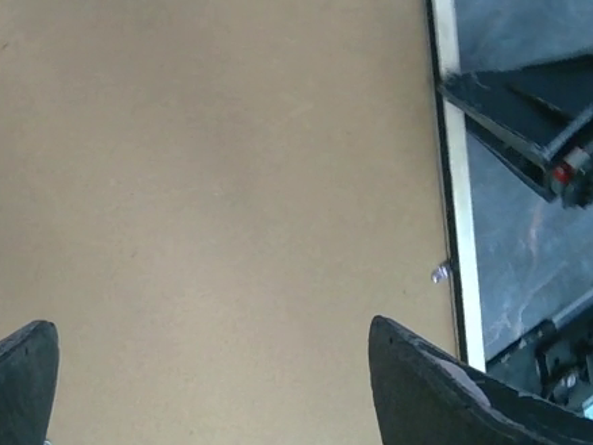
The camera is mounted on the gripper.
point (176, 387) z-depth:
32.7 cm.
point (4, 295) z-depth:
27.4 cm.
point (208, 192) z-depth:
32.4 cm.
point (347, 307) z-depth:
37.9 cm.
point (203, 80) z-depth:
31.3 cm.
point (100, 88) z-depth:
28.8 cm.
